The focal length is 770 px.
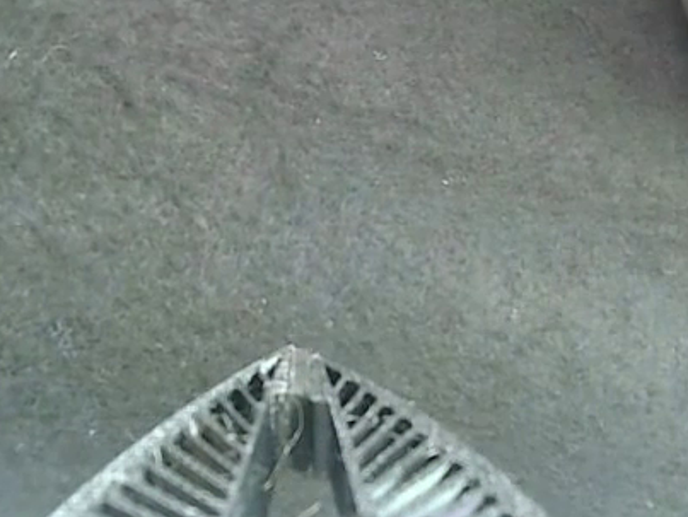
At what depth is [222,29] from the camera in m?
0.211

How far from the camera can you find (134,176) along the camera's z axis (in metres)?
0.190

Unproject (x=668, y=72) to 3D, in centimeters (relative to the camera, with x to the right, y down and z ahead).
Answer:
(9.0, -5.2, 21.7)

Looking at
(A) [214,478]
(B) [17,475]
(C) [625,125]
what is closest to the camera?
(A) [214,478]

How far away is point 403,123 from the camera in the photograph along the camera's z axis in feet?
0.666

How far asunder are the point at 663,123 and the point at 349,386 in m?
0.137

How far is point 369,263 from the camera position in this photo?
0.610ft

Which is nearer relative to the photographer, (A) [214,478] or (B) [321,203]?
(A) [214,478]

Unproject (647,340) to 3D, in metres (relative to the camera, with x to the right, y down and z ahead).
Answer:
(0.071, 0.019, 0.184)

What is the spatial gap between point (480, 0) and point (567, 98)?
0.128 ft

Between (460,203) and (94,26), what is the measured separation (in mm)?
109

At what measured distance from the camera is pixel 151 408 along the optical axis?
0.551 ft

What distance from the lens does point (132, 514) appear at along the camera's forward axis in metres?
0.092

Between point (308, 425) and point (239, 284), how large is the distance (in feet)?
0.224

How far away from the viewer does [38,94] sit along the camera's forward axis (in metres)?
0.198

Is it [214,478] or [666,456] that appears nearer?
[214,478]

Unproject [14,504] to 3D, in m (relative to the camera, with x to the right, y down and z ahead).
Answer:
(-0.067, 0.050, 0.158)

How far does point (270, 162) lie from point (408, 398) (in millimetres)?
68

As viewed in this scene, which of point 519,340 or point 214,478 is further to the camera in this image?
point 519,340

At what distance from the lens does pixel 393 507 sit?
0.094 m

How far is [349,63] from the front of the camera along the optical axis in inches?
8.25

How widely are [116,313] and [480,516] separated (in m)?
0.109

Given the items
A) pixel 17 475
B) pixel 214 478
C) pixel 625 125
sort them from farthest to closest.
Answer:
pixel 625 125 → pixel 17 475 → pixel 214 478
